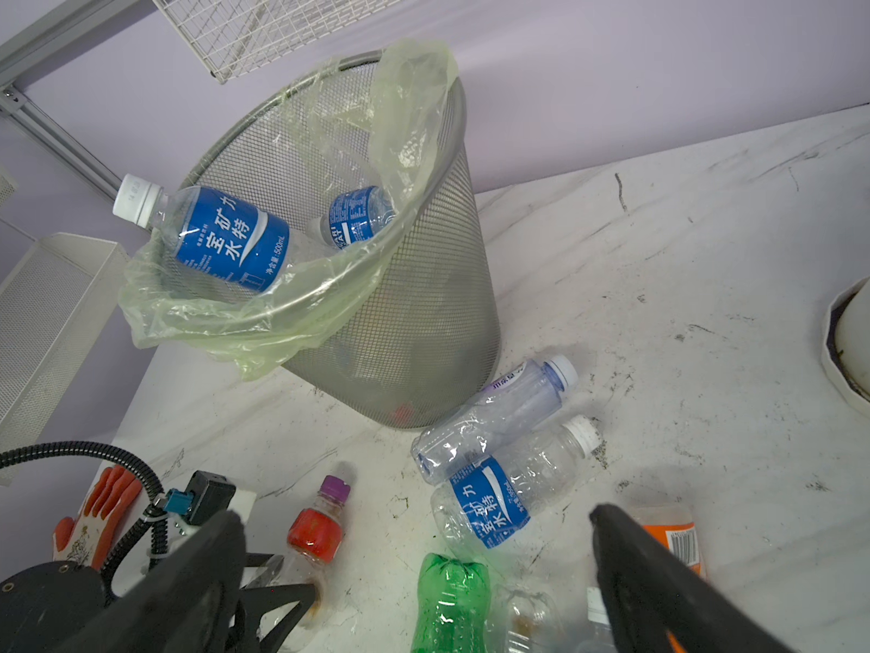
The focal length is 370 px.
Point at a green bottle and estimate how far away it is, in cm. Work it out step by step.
Location: (453, 583)
Endpoints: (418, 602), (488, 609)
Span in pixels = √((488 - 418)² + (609 - 602)²) = 70 px
Physical span ≈ 5.7 cm
Distance from the camera = focal length · physical span / span in pixels = 370 · 5.7 / 70 = 30.1 cm
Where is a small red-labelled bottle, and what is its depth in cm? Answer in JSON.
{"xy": [316, 534], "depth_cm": 36.8}
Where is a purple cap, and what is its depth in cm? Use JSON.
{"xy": [334, 488], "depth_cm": 40.1}
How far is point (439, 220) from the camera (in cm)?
22.5
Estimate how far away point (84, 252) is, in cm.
59.0
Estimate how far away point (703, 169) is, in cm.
47.0
